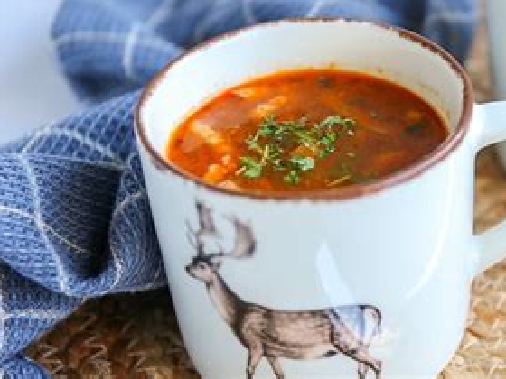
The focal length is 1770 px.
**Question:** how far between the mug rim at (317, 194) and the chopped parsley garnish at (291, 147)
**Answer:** Around 1.9 inches.

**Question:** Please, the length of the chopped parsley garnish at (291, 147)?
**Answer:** Around 1.4 inches.

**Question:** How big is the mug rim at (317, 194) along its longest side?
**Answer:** Around 3.6 inches.

